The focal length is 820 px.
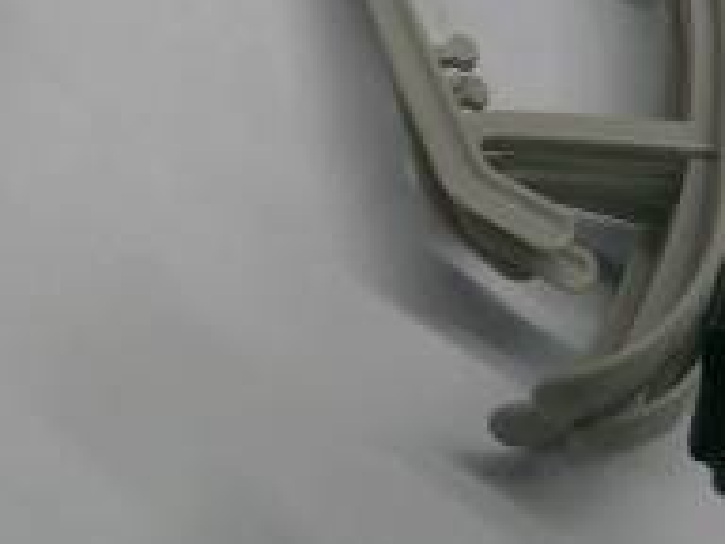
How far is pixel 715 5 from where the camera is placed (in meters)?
0.218

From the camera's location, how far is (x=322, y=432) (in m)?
0.185

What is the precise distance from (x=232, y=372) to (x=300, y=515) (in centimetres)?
3.7

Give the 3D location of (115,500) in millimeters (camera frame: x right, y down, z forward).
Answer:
(-54, 50, 174)

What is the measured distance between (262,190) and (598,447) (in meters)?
0.103

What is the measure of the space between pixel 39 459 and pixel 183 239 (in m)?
0.067

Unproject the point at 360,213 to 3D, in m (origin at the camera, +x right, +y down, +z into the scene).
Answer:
(-0.001, -0.015, 0.218)

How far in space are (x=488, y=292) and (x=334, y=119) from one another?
6.8 centimetres

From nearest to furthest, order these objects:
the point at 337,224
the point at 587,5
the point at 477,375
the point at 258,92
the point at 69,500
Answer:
the point at 69,500 < the point at 477,375 < the point at 337,224 < the point at 258,92 < the point at 587,5

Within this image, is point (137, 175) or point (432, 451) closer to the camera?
point (432, 451)

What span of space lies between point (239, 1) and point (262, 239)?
9.3 cm

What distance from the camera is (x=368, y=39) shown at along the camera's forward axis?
252mm

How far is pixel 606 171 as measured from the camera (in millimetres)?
192

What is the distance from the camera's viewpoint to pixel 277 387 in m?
0.191

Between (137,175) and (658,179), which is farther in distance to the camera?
(137,175)

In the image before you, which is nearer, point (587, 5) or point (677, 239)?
point (677, 239)

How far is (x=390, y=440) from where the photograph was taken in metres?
0.185

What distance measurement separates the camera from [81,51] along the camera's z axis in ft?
0.812

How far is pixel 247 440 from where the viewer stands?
18.3cm

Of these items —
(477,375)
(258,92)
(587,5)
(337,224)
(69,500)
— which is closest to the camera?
(69,500)

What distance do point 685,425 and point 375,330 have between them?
0.069 m

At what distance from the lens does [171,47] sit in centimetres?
25.0

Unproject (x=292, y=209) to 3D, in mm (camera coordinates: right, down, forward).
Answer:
(-19, -17, 218)
